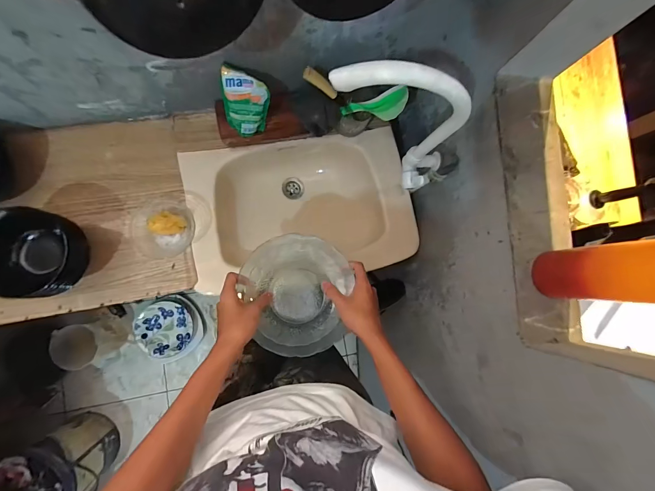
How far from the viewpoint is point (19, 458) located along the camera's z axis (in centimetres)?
102.4

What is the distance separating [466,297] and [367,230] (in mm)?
362

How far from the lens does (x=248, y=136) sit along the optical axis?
68.4 cm

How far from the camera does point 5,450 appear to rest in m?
1.272

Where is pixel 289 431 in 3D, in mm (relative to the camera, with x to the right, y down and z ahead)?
(-46, 224, 382)

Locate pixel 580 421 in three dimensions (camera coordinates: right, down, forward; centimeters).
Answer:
(27.8, 19.3, 34.9)

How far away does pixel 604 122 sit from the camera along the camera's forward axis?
36.29 inches

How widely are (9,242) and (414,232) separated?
0.809 metres

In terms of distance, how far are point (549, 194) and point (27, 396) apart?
2.000 meters

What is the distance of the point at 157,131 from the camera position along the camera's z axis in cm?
70.2

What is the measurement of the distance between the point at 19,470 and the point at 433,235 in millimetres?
1460

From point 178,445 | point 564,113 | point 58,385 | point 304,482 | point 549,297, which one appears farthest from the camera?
point 58,385

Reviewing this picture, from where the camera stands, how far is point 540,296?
0.462 metres

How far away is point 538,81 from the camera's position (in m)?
0.490

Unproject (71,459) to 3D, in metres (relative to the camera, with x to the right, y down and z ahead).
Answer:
(-0.863, 0.721, 1.070)

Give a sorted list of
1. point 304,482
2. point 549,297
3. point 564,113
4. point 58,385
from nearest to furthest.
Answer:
point 304,482, point 549,297, point 564,113, point 58,385

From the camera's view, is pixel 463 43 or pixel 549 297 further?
pixel 463 43

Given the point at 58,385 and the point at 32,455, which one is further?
the point at 58,385

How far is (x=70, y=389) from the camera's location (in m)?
1.353

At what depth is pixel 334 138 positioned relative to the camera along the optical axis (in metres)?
0.813

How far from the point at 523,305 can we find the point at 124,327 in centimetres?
150.8

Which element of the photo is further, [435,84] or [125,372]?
[125,372]

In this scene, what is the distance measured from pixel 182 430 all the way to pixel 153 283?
0.364 meters
